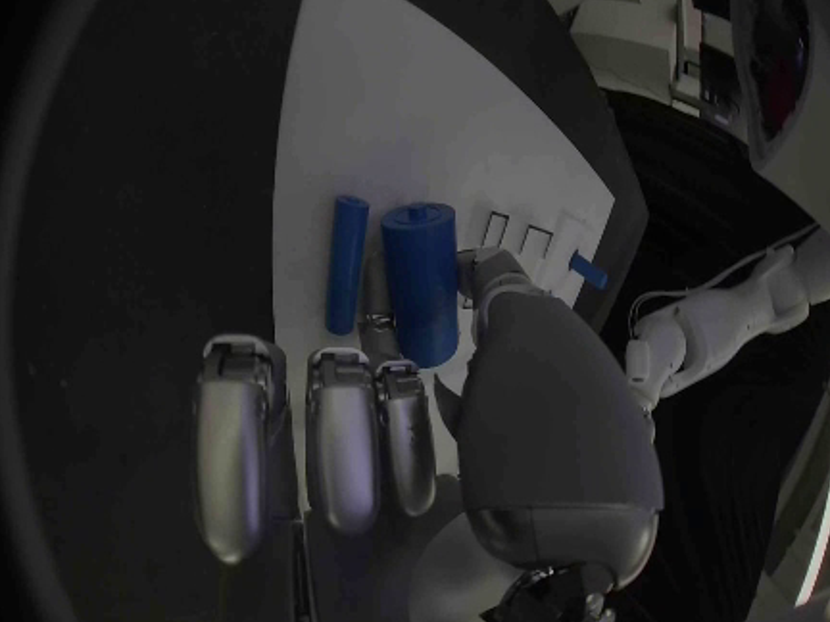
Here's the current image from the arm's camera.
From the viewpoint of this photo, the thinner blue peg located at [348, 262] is 11 cm away.
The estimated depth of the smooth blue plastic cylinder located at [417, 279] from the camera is 11 cm.
